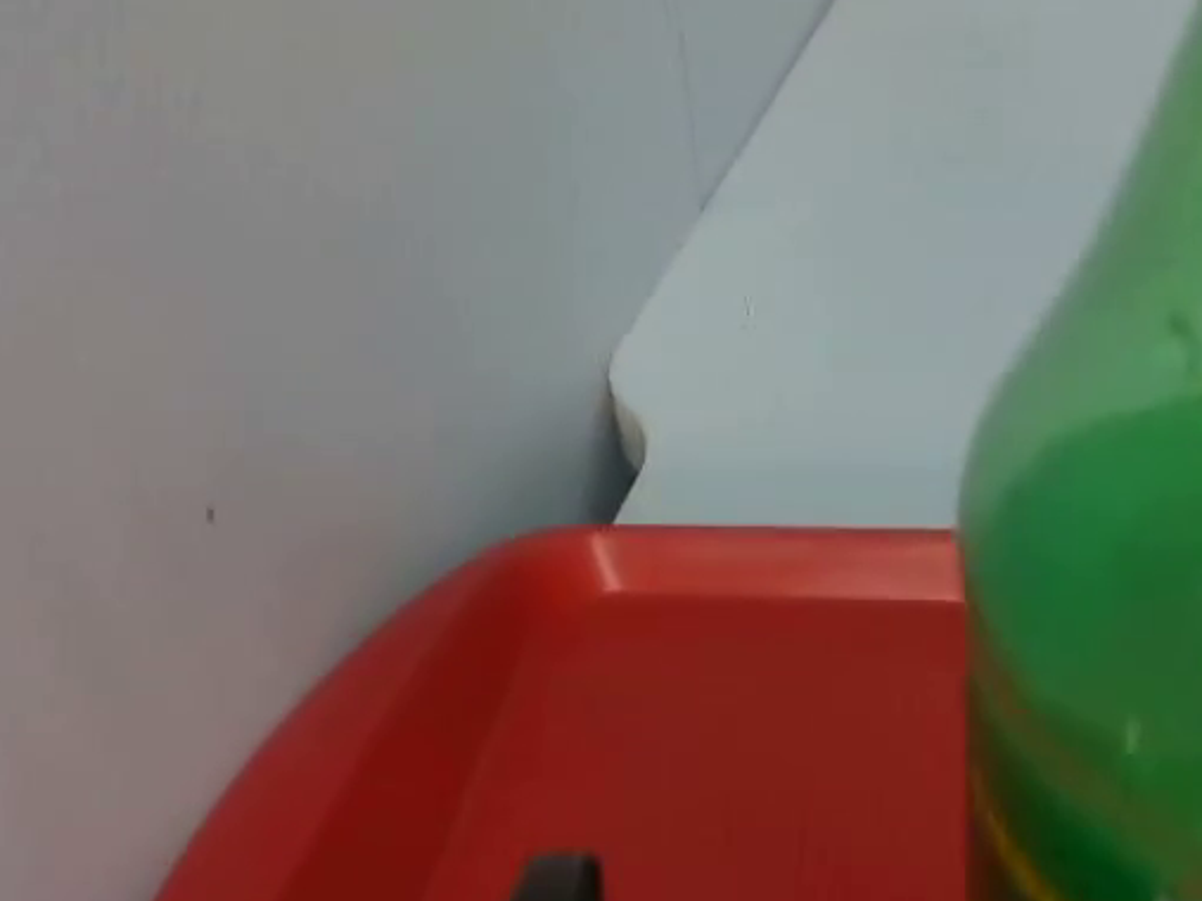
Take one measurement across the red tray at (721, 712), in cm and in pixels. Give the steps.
True size ≈ 14.1 cm
Edges: (214, 810), (961, 810)
Apparent size = 961 - 214 = 747 px
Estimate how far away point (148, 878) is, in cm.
25.7
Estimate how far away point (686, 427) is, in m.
0.406
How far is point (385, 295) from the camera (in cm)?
31.7
